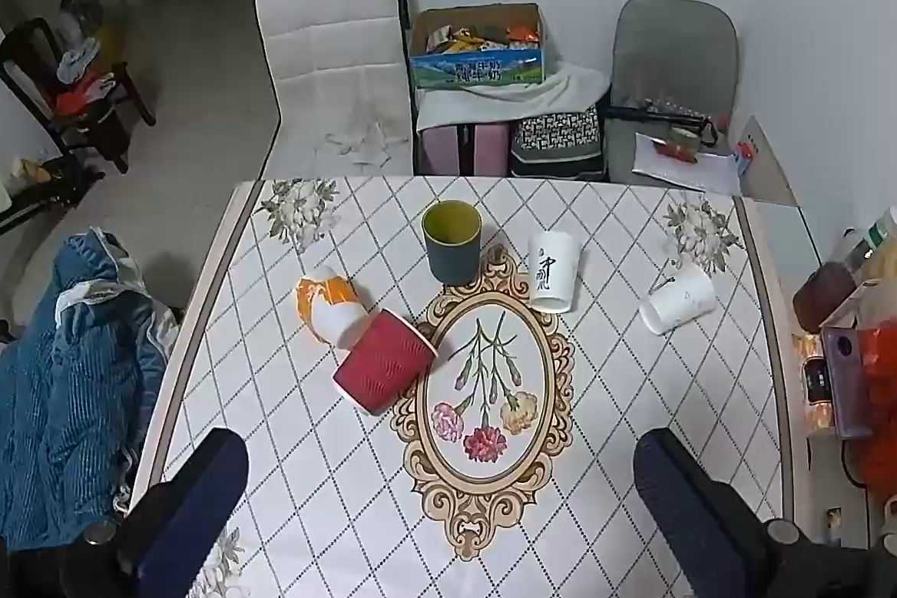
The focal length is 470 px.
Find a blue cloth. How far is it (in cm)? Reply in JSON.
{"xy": [71, 394], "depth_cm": 81.4}
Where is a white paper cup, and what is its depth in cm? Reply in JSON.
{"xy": [689, 297], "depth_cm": 54.6}
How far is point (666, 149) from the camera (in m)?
1.14
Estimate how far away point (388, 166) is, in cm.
118.2
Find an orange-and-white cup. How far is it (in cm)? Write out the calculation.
Pixel: (326, 301)
Endpoints: (307, 327), (353, 290)
Apparent size = √((353 − 307)² + (327 − 290)²) = 59 px
Physical size ≈ 7.6 cm
Distance from the camera = focal length × physical size / apparent size = 470 × 7.6 / 59 = 60.5 cm
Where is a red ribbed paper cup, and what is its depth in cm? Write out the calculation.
Pixel: (390, 356)
Endpoints: (352, 401), (413, 328)
Apparent size = √((413 − 352)² + (401 − 328)²) = 95 px
Physical size ≈ 11.0 cm
Distance from the camera = focal length × physical size / apparent size = 470 × 11.0 / 95 = 54.4 cm
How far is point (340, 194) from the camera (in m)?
0.75
